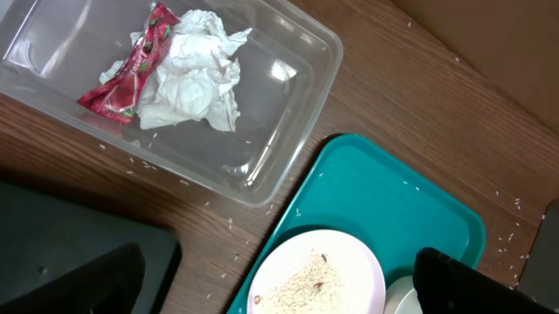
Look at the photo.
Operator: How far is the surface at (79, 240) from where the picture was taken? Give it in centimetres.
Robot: 31 cm
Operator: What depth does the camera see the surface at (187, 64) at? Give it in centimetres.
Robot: 31 cm
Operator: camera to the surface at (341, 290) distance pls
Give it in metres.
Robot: 0.38 m
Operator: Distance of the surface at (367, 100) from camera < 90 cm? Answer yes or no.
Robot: yes
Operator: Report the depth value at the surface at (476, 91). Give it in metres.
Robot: 0.44 m
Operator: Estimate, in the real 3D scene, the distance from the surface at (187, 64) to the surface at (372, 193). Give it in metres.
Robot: 0.29 m
